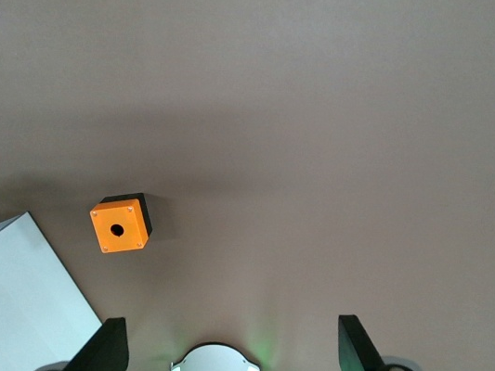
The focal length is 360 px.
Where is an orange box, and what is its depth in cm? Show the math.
Location: (121, 221)
Endpoints: (117, 195), (124, 251)
Size in pixels = sqrt((124 - 117)^2 + (251 - 195)^2) = 56 px
Real size: about 9.5 cm
Depth = focal length * real size / size in pixels = 360 * 9.5 / 56 = 61.1 cm
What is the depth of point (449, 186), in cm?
63.5
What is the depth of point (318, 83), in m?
0.570
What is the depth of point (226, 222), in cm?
65.3
